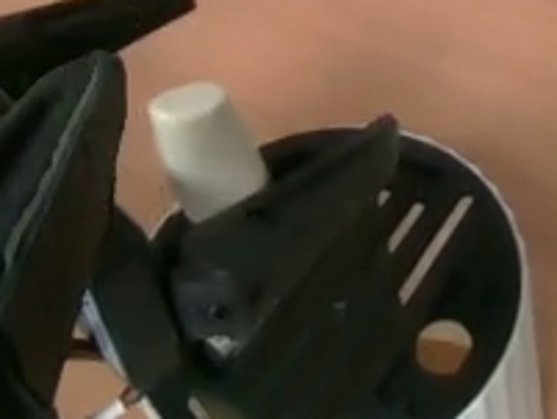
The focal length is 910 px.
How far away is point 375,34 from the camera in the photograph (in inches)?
28.80

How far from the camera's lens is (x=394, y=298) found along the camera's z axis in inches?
13.09

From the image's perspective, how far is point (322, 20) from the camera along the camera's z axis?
75.9 cm

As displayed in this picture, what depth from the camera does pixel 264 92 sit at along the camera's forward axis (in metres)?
0.720

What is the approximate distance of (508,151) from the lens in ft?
2.056

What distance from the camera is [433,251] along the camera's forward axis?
343 mm
